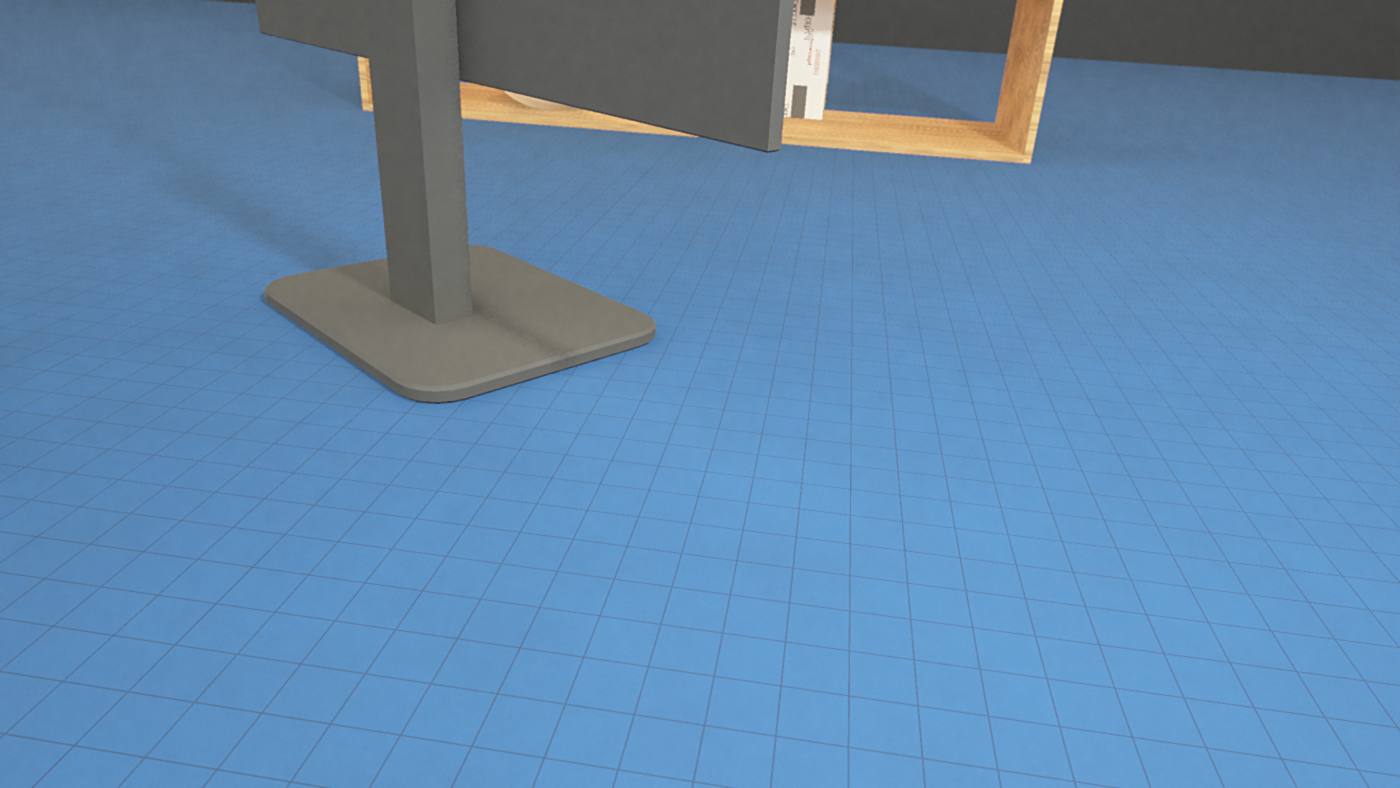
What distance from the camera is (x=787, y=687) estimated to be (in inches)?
12.08

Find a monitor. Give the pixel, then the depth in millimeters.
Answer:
(420, 154), 513 millimeters

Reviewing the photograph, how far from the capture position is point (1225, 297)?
71.5 cm

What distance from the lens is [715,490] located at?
1.371 ft

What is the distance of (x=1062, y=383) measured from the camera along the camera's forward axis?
0.548 meters

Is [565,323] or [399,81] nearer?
[399,81]

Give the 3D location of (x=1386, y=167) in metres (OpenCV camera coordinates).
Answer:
(0.951, -0.314, 1.292)

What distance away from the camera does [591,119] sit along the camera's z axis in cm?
125.4

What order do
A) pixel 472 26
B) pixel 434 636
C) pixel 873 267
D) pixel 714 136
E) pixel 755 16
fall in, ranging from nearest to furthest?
pixel 434 636, pixel 755 16, pixel 714 136, pixel 472 26, pixel 873 267

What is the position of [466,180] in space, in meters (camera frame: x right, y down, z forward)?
(-0.234, -0.214, 0.935)

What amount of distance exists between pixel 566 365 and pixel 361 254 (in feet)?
0.871

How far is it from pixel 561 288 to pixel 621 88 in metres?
0.222

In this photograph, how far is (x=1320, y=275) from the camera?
0.784 meters

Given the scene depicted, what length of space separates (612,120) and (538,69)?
824 mm

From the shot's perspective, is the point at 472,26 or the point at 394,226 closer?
the point at 472,26

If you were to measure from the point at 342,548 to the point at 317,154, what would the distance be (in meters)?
0.771

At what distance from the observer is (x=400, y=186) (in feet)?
1.770

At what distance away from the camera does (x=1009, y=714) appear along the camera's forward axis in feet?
0.988
